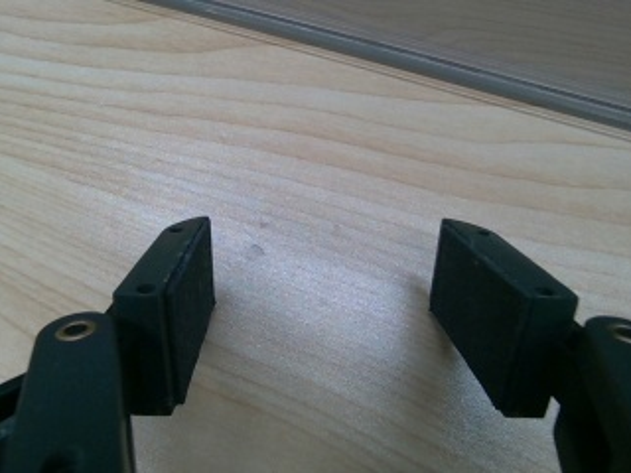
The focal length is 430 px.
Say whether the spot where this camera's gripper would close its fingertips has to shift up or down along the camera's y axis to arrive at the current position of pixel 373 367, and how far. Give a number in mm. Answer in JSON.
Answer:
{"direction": "down", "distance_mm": 25}

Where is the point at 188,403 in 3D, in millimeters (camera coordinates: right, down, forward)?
(-30, 39, 98)

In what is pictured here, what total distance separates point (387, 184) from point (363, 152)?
13 mm

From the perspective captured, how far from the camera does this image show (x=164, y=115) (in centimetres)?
13.9

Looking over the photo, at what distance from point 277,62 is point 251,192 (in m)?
0.057

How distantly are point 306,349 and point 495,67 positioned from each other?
0.122m

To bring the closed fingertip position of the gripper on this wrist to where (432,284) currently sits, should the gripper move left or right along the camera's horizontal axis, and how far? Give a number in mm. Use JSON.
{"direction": "right", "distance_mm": 28}

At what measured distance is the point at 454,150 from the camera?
138 millimetres

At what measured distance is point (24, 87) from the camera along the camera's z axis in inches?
5.57

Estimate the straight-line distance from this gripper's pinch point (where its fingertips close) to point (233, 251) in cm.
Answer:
2.5

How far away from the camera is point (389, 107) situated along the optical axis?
14.5 cm

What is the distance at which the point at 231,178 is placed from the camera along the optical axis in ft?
0.420

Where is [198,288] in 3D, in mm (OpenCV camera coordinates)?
(-23, 10, 83)

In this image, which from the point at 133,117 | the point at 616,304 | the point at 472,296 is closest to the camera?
the point at 472,296

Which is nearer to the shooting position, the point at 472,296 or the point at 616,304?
the point at 472,296

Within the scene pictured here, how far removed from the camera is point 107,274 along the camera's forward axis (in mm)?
111

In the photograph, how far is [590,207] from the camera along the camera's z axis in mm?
130

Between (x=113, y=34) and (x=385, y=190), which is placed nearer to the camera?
(x=385, y=190)

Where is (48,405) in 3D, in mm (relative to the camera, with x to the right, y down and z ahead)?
(-31, 20, 48)

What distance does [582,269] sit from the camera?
0.120 metres

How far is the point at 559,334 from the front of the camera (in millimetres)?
67

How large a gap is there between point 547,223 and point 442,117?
47 millimetres

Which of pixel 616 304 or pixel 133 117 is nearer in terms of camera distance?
pixel 616 304

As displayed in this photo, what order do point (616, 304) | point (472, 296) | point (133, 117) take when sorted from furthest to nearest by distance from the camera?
point (133, 117) > point (616, 304) > point (472, 296)

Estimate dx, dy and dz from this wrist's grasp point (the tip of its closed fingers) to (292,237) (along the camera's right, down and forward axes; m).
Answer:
(-0.008, -0.006, 0.007)

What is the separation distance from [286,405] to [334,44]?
0.414 ft

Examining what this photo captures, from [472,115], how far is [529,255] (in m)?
0.052
